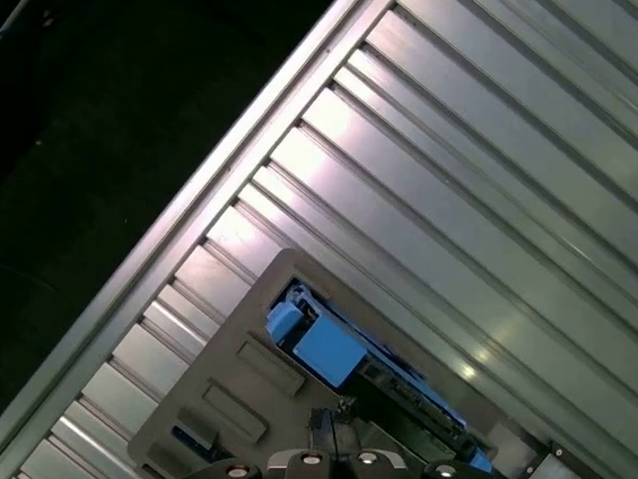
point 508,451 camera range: 14.1 inches.
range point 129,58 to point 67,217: 17.4 inches.
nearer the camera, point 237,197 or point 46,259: Point 237,197.
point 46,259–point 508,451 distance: 45.6 inches.
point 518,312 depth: 14.2 inches.
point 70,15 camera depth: 44.7 inches.
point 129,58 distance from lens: 44.9 inches.
